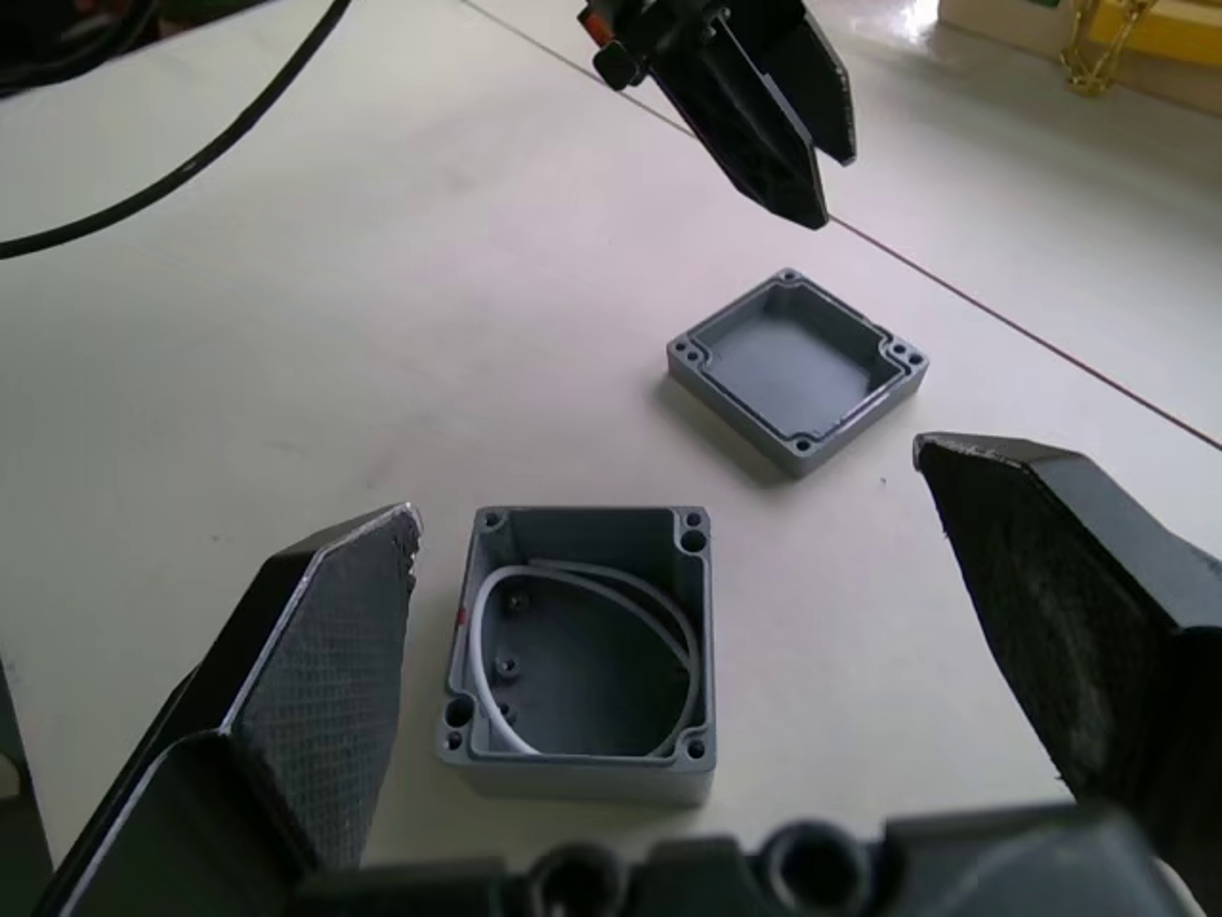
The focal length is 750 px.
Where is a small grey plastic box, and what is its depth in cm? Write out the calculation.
Location: (791, 363)
Opposite edges: (728, 306), (870, 425)
Size in pixels = sqrt((870 - 728)^2 + (425 - 306)^2) = 185 px
Real size: about 7.7 cm
Distance from the camera = focal length * real size / size in pixels = 750 * 7.7 / 185 = 31.2 cm
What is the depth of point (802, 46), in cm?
23.3
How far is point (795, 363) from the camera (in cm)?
30.2
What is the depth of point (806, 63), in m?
0.238
